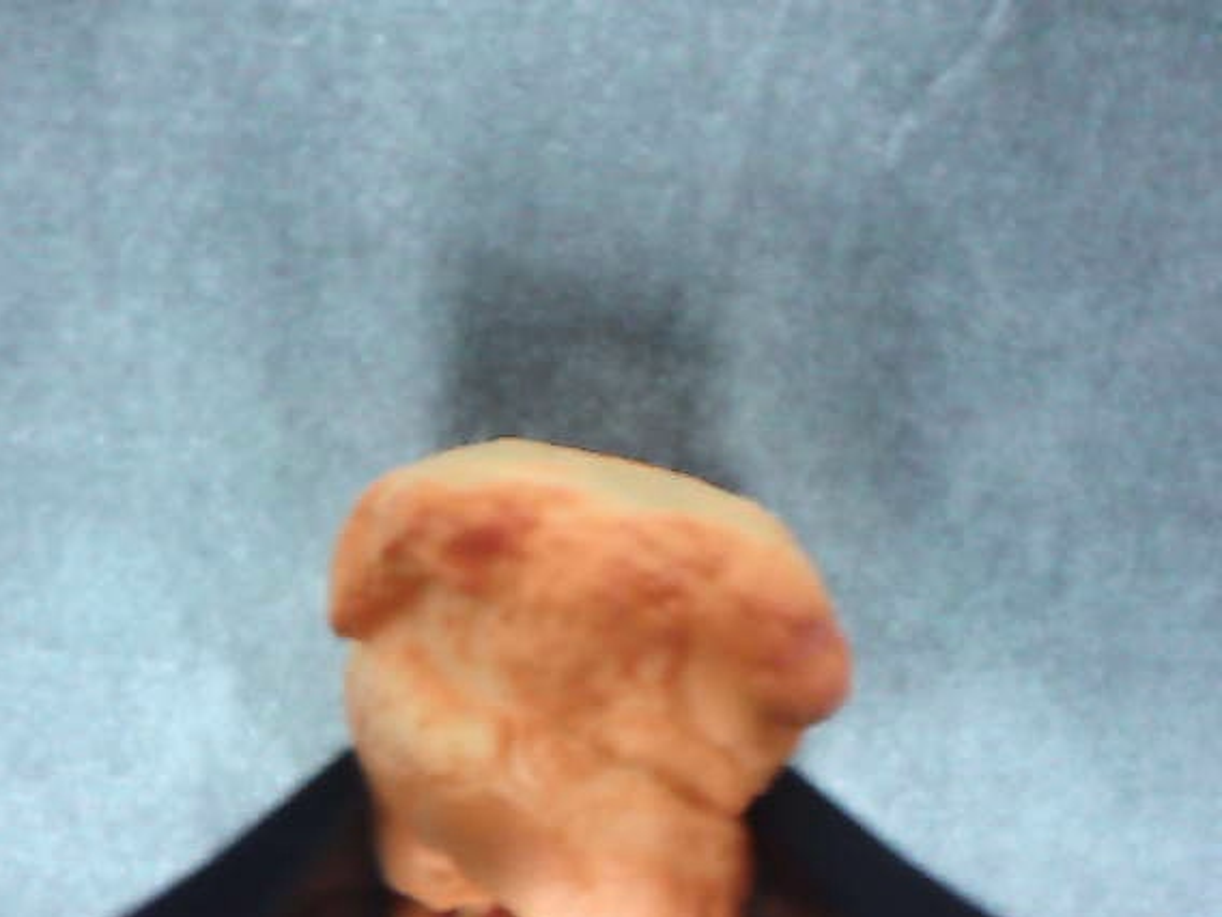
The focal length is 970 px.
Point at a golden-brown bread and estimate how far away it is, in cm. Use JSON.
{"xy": [599, 651], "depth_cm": 8.1}
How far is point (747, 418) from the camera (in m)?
0.122
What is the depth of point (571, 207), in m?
0.117
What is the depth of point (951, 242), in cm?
11.3
